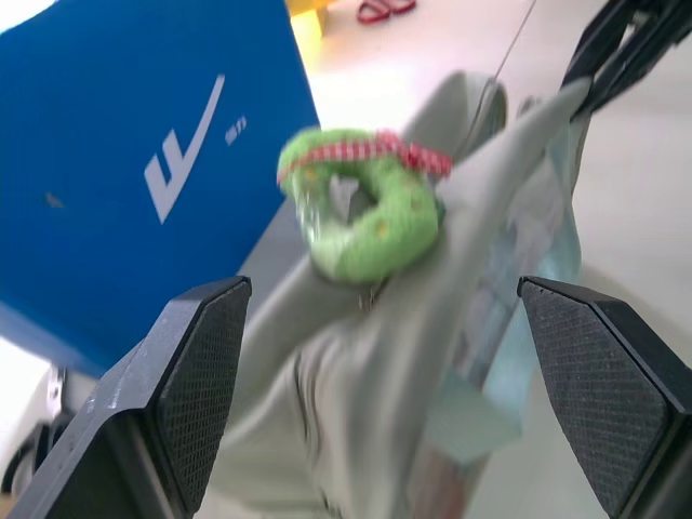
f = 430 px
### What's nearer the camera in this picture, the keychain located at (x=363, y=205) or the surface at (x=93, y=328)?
the keychain located at (x=363, y=205)

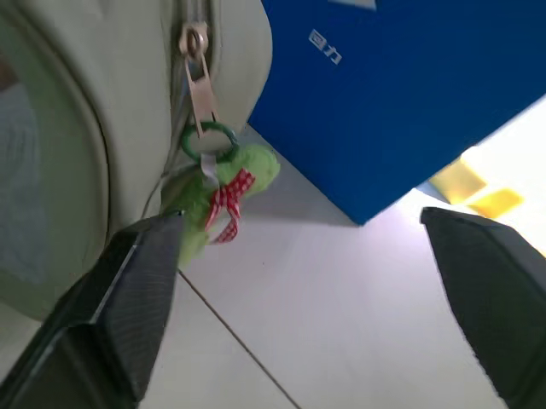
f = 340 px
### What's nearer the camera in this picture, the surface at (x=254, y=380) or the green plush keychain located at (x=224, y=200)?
the green plush keychain located at (x=224, y=200)

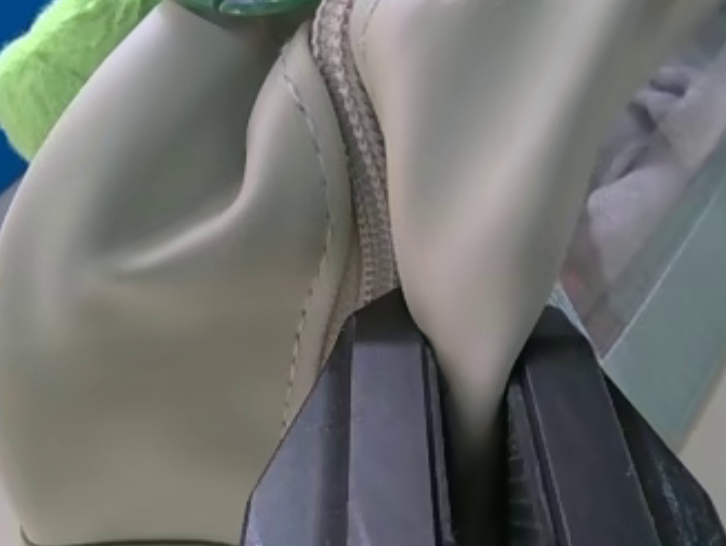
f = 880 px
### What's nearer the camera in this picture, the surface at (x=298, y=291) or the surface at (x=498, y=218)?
the surface at (x=498, y=218)

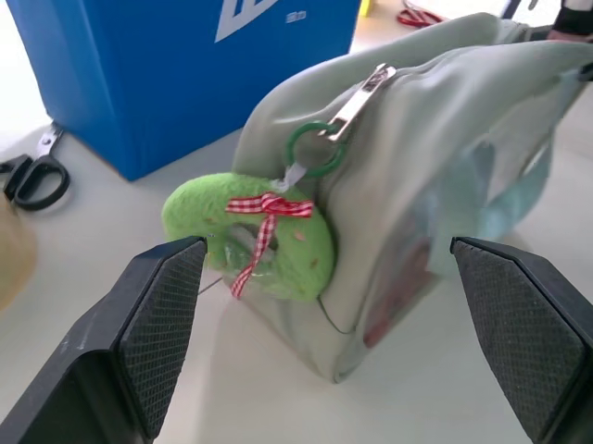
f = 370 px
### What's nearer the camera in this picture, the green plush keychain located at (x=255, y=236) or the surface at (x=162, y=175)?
the green plush keychain located at (x=255, y=236)

